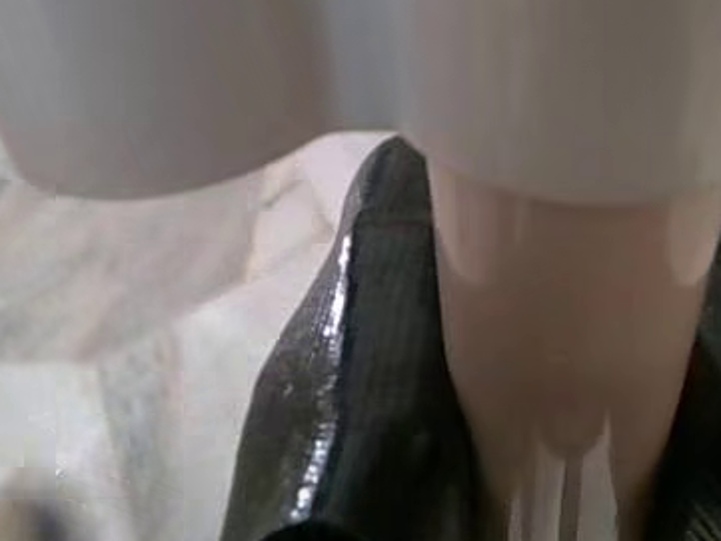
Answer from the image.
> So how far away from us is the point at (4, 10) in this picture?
7.6cm
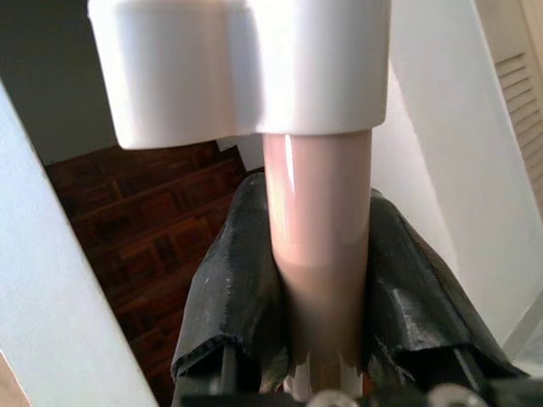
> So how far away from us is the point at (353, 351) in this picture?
6.6cm
